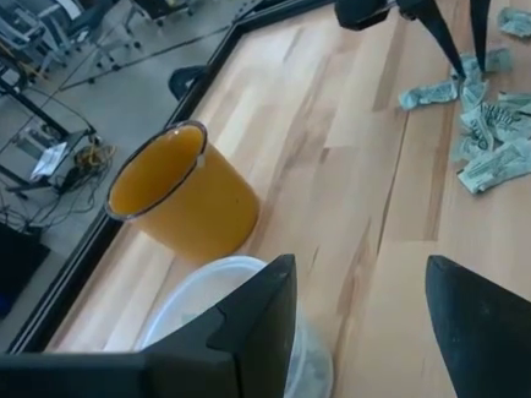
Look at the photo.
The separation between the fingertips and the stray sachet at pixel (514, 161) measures 0.227 metres.
